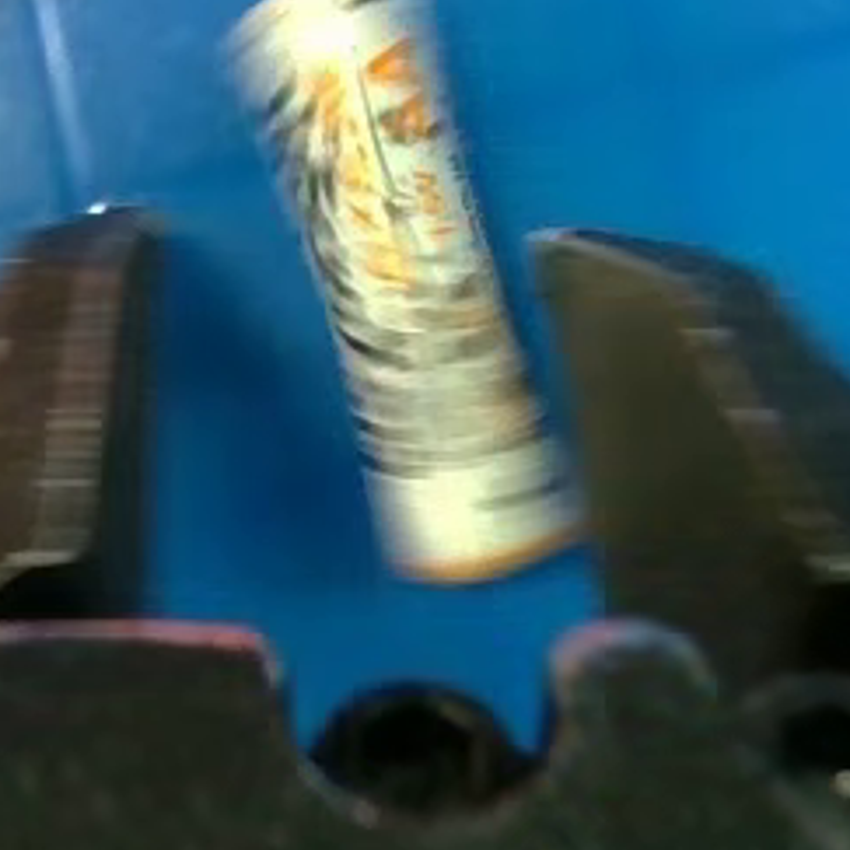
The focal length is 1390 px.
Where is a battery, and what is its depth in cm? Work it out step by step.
Location: (334, 57)
Edge pixels: (321, 298), (489, 249)
Size in the image = sqrt((489 - 321)**2 + (298 - 249)**2) = 175 px
True size ~ 1.4 cm
Distance from the camera = focal length * true size / size in the image = 1390 * 1.4 / 175 = 11.1 cm
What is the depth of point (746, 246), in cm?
11.6
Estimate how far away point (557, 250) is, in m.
0.111
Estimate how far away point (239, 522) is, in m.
0.110
